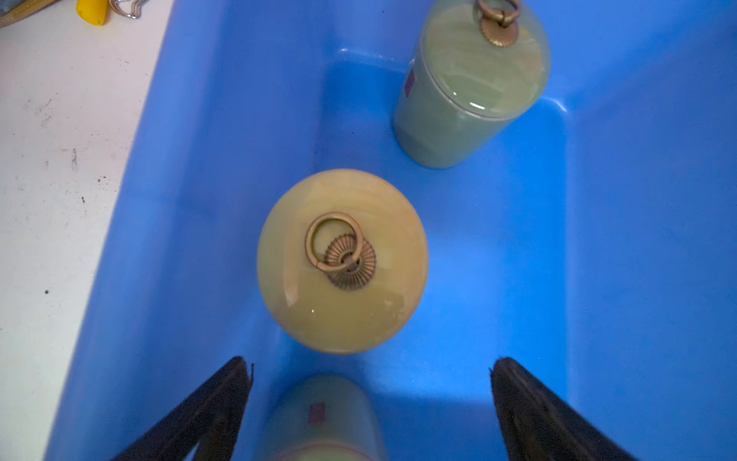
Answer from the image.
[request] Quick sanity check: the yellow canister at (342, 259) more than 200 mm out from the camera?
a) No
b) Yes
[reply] a
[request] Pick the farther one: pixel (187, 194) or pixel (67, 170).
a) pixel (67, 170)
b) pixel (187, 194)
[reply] a
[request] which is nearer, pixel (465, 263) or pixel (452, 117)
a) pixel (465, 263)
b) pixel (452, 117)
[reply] b
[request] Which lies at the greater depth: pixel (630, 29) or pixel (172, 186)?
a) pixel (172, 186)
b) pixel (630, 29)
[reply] b
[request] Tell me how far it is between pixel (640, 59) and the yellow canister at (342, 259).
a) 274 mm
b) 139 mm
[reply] a
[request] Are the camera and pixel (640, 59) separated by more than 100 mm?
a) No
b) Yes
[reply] b
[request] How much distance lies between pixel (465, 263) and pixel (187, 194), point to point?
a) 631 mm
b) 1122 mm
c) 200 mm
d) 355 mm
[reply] c
